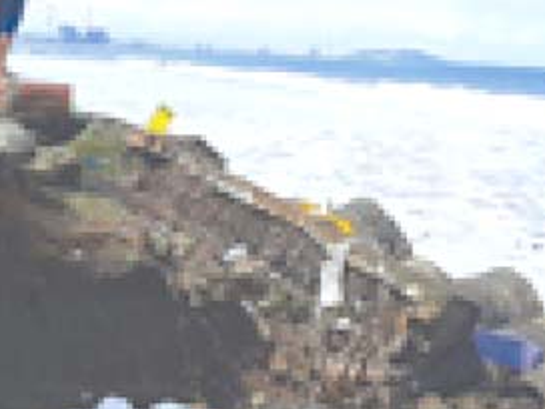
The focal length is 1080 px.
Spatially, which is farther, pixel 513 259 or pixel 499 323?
pixel 513 259

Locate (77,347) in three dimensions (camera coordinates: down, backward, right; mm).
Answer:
(1014, -7808, -1367)

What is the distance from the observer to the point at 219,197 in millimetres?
10047

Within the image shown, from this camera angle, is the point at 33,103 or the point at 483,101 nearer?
the point at 33,103

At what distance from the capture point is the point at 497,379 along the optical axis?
932 centimetres

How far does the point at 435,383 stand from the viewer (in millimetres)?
8580

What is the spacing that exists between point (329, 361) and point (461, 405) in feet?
3.83

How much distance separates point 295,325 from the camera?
8563 millimetres

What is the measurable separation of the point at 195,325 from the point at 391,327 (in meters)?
1.54

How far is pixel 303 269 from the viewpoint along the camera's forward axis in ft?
29.8

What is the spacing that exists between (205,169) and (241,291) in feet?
7.30

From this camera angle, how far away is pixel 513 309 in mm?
12230

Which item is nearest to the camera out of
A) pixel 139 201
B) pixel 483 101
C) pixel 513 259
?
pixel 139 201

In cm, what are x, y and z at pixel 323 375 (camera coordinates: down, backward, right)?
(132, -828, 40)

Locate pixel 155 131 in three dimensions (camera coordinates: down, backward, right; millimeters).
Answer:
(-773, -11594, -1221)

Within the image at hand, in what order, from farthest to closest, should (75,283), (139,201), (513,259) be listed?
(513,259) → (139,201) → (75,283)

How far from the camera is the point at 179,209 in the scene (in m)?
10.0

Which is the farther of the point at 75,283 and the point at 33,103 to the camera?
the point at 33,103

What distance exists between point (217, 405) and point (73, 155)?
11.0 feet

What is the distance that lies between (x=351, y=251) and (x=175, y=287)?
1479mm

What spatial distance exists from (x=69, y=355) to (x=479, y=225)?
1435 centimetres

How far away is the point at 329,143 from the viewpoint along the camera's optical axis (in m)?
35.1

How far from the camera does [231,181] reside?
33.1 ft
